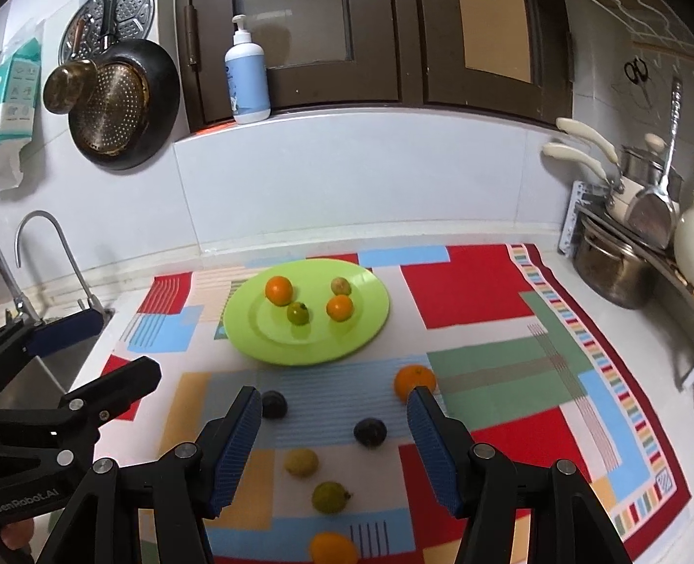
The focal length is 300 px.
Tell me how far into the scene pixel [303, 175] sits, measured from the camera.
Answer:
~442 mm.
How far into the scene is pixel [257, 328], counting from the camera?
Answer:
~370 mm.
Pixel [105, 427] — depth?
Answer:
~238 mm.
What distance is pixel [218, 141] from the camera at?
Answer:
~393 mm.
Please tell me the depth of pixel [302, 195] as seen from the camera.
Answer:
~460 mm.
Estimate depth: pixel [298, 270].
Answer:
~467 mm.
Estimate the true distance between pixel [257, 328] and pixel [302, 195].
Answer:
~220 mm.
